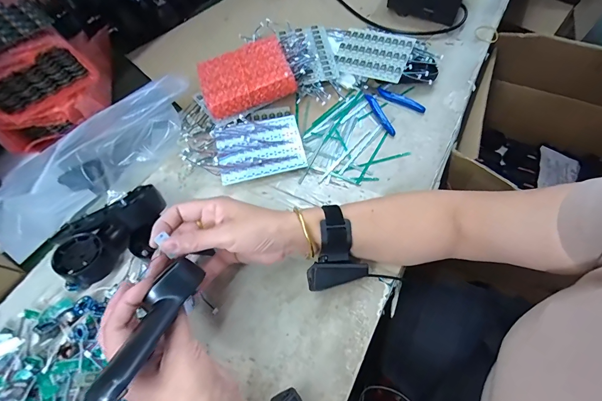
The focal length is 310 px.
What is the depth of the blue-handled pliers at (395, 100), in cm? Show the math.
Edge pixels: (360, 89), (395, 133)
Actual size parallel to the image plane ≈ 9.7 cm
Size in the image = √((395 − 360)² + (133 − 89)²) = 56 px
Depth = focal length × actual size ÷ size in the image = 310 × 9.7 ÷ 56 = 53.7 cm
